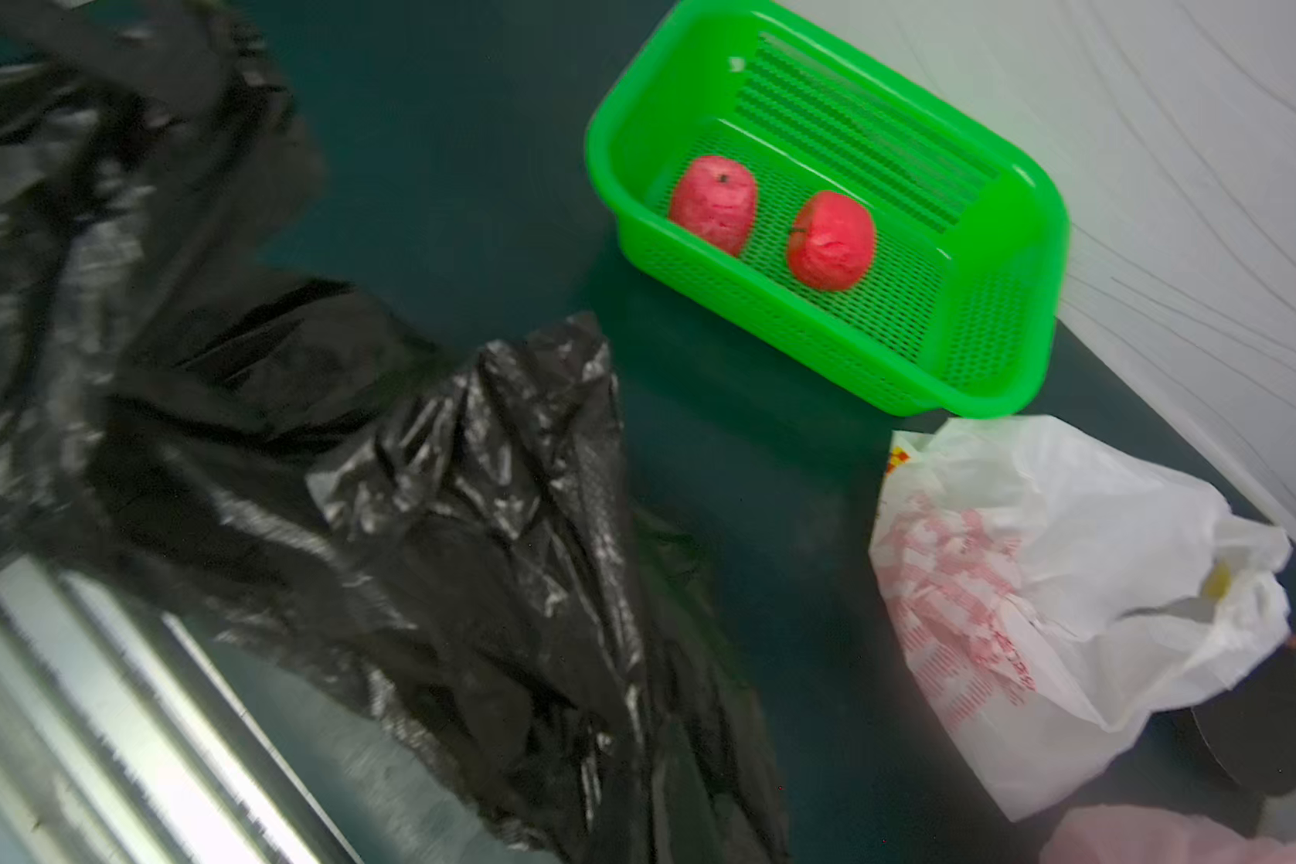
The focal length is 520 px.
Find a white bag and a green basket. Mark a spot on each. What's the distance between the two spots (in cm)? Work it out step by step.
White bag: pixel (1083, 590), depth ≈ 37.5 cm
Green basket: pixel (743, 85), depth ≈ 50.0 cm
Gap across the image ≈ 47.7 cm
Depth gap = 50.0 - 37.5 = 12.5 cm
Straight-line distance = √(gap across the image² + depth gap²) = √(47.7² + 12.5²) = 49.3 cm
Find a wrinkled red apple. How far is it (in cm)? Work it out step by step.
Location: (712, 207)
Edge pixels: (681, 179), (754, 219)
Span in pixels = √((754 - 681)² + (219 - 179)²) = 83 px
Physical span ≈ 6.8 cm
Distance from the camera = focal length × physical span / span in pixels = 520 × 6.8 / 83 = 42.6 cm
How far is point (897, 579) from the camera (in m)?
0.374
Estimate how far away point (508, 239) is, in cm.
45.6
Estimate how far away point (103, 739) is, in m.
0.298
